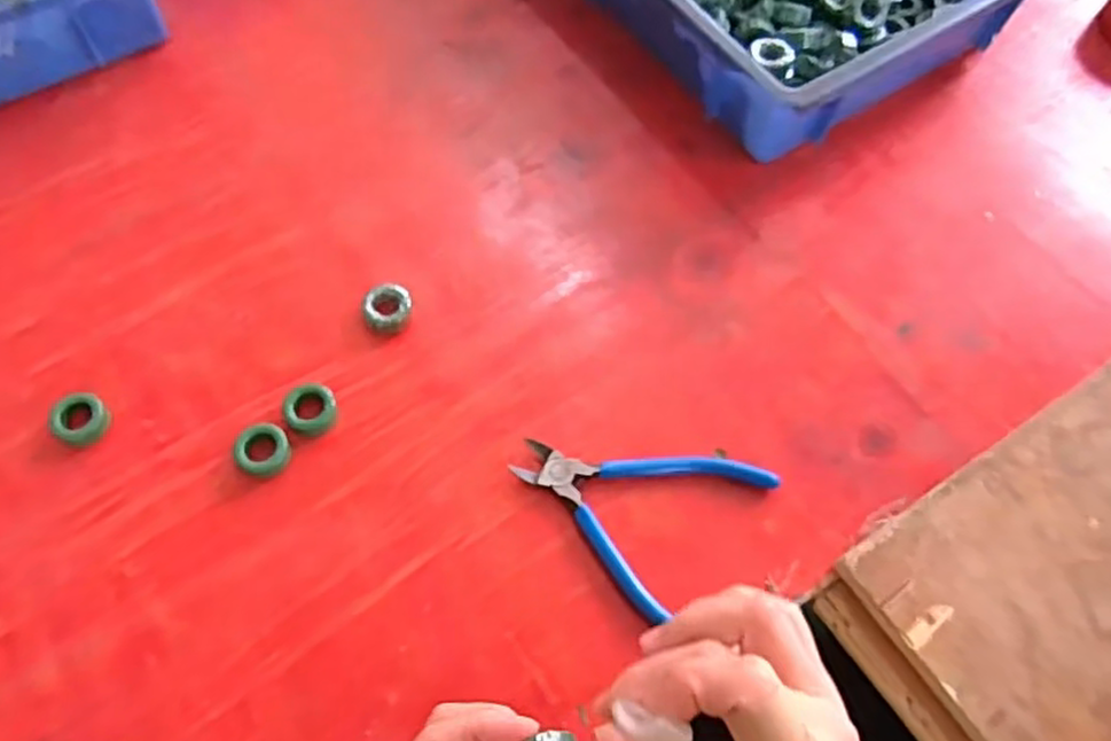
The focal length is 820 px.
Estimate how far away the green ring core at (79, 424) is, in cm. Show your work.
Edge pixels: (47, 421), (110, 421)
Real size ~ 3.8 cm
Size in the image = 110 - 47 = 63 px
Depth = focal length * real size / size in the image = 820 * 3.8 / 63 = 49.5 cm
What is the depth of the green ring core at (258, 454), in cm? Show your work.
Edge pixels: (232, 451), (292, 451)
Real size ~ 3.5 cm
Size in the image = 292 - 232 = 60 px
Depth = focal length * real size / size in the image = 820 * 3.5 / 60 = 47.8 cm
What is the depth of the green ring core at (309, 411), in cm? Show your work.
Edge pixels: (309, 383), (309, 439)
Real size ~ 3.4 cm
Size in the image = 439 - 383 = 56 px
Depth = focal length * real size / size in the image = 820 * 3.4 / 56 = 49.8 cm
